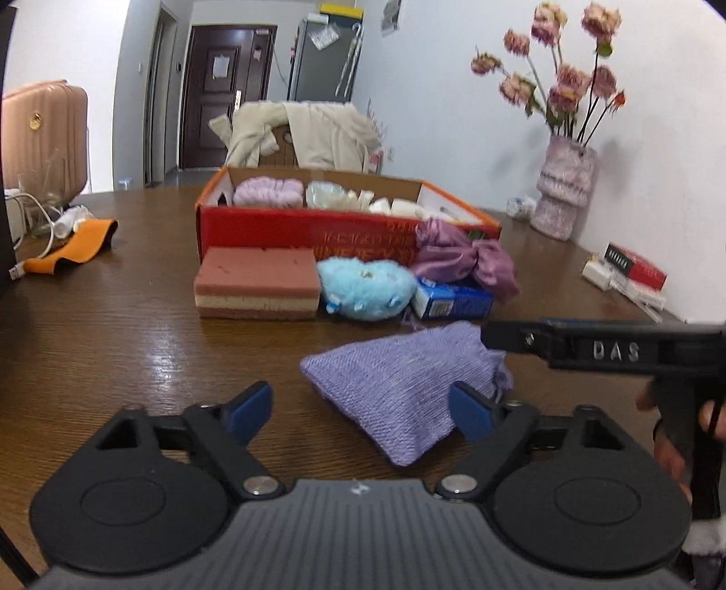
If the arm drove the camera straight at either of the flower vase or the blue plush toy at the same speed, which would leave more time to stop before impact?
the flower vase

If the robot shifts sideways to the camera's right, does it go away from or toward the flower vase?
toward

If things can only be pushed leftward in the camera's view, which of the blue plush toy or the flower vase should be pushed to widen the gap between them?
the blue plush toy

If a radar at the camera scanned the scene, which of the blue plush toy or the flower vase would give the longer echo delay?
the flower vase

